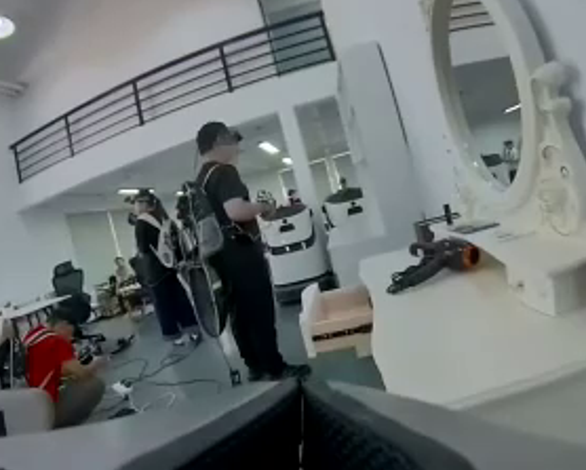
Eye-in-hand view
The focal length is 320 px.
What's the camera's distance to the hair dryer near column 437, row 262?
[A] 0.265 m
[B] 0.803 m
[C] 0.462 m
[B] 0.803 m
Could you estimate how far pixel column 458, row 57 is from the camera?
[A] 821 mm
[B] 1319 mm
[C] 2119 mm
[A] 821 mm
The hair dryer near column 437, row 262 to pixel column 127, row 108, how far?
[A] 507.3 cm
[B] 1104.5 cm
[A] 507.3 cm
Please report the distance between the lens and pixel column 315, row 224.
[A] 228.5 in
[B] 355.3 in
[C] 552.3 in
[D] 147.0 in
[D] 147.0 in
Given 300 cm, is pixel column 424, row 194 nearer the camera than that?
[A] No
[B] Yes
[B] Yes
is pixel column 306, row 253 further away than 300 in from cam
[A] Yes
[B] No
[B] No
